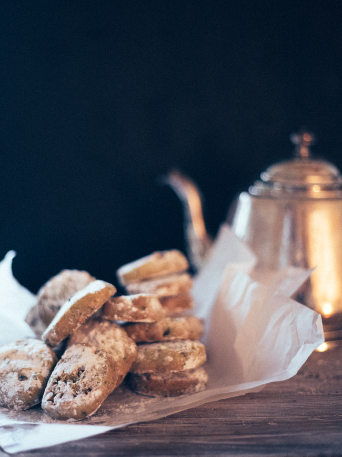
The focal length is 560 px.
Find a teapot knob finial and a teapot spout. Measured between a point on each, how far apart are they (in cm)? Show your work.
Teapot knob finial: pixel (302, 143), depth ~ 44.3 cm
Teapot spout: pixel (190, 217), depth ~ 51.9 cm
Gap across the image ~ 10.4 cm
Depth gap = 51.9 - 44.3 = 7.6 cm
Straight-line distance = sqrt(gap across the image**2 + depth gap**2) = sqrt(10.4**2 + 7.6**2) = 12.9 cm
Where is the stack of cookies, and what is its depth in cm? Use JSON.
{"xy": [161, 326], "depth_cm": 35.9}
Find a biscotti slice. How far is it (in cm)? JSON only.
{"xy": [168, 382], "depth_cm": 34.1}
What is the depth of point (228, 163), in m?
0.636
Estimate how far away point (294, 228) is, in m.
0.411
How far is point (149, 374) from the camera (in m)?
0.343
